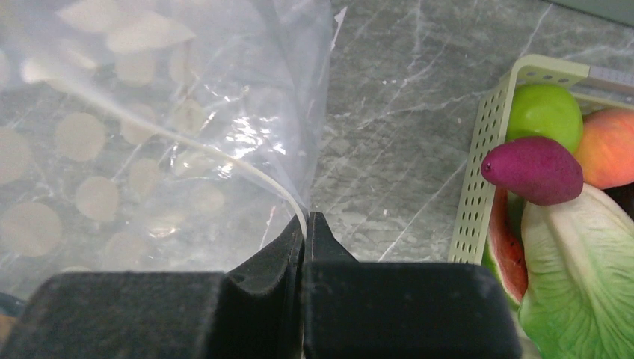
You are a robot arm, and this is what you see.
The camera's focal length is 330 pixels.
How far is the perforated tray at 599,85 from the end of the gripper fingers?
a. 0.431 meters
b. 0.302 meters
b
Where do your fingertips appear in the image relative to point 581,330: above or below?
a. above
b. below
a
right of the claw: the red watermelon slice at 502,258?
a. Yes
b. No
a
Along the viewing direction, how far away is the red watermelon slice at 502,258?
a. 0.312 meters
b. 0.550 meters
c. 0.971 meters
a
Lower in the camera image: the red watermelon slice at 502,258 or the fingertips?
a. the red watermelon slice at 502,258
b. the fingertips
a
